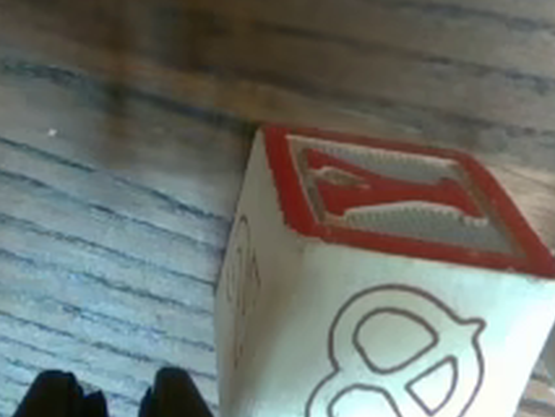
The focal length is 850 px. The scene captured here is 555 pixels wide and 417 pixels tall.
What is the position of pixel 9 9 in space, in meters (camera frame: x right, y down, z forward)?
(-0.034, -0.025, 0.103)

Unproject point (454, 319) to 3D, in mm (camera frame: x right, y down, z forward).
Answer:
(17, 11, 94)

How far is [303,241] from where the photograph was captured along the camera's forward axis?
89 millimetres

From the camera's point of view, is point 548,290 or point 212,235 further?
point 212,235

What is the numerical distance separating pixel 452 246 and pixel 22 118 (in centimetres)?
5.6

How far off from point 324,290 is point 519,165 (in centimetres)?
4.3

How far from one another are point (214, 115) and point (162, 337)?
0.121 feet

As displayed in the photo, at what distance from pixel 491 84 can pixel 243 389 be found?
0.05 m

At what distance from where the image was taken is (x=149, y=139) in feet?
0.37

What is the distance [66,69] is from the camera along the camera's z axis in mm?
108

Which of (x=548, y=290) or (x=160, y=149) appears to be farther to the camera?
(x=160, y=149)

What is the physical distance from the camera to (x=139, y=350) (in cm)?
13.1

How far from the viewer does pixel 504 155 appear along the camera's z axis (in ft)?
0.40

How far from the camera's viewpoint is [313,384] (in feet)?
0.32

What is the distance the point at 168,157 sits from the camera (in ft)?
0.38

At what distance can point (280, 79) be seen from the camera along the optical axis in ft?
0.37

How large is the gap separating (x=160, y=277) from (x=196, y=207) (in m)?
0.01

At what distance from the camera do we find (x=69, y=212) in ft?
0.39

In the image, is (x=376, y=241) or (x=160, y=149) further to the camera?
(x=160, y=149)

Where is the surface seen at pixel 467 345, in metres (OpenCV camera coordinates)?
(0.019, 0.014, 0.096)

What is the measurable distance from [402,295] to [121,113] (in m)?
0.04
